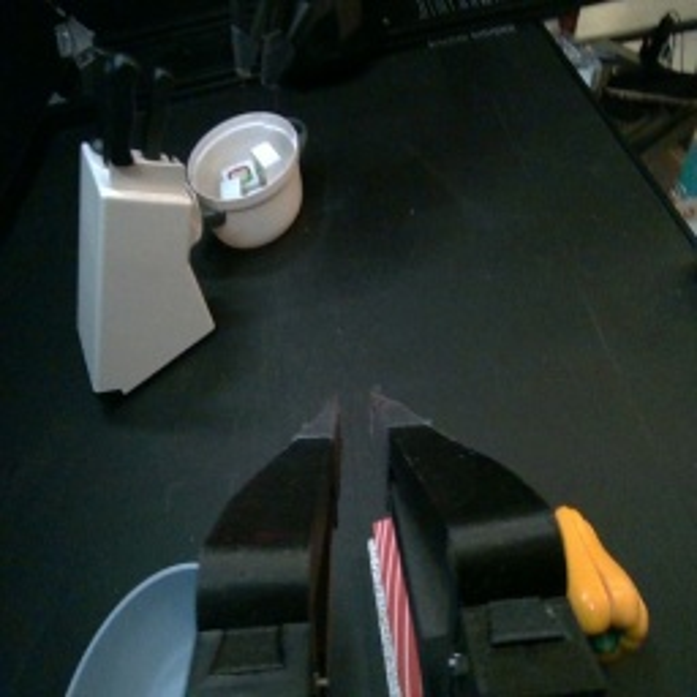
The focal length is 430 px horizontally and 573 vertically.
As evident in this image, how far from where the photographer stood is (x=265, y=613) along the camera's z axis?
2.73 inches

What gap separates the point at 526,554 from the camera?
71 mm

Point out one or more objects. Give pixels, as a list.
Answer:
- striped red sushi (393, 562)

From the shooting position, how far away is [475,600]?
0.071 metres
